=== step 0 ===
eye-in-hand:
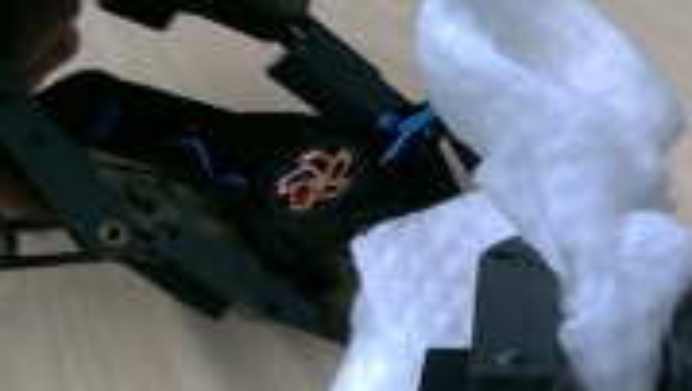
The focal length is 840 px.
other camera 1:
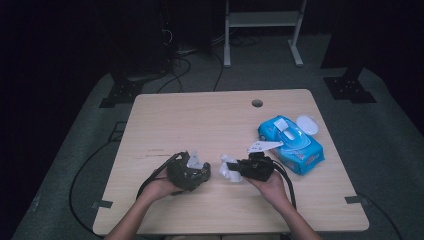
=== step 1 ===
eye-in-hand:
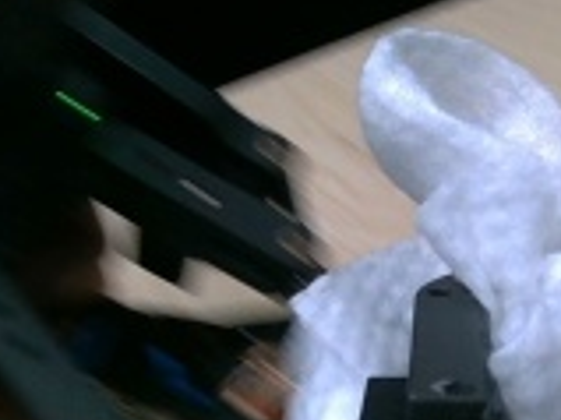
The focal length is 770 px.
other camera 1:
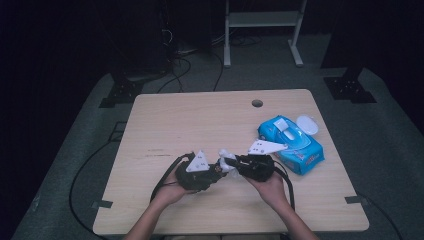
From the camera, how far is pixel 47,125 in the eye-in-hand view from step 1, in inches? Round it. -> Depth: 6 inches.
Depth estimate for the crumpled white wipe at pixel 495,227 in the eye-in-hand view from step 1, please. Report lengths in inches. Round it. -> The depth is 4 inches.
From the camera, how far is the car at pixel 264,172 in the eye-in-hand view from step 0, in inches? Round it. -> Looks like 7 inches.
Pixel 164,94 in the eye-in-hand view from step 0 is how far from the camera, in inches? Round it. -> Its depth is about 9 inches.
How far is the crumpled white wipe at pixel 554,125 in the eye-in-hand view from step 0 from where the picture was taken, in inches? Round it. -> I'd estimate 4 inches.
